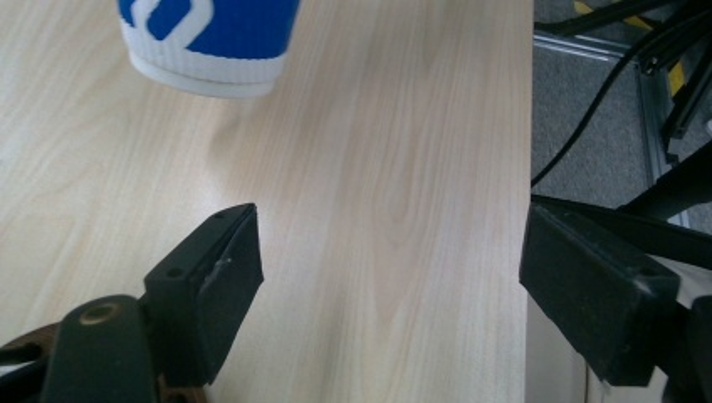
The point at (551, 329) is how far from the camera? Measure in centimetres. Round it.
26 cm
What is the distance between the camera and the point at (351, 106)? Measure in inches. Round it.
9 in
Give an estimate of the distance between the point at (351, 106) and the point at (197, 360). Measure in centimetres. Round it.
18 cm
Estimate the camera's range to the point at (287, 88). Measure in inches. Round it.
9 in
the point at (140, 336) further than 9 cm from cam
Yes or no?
no
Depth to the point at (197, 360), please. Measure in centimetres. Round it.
7 cm
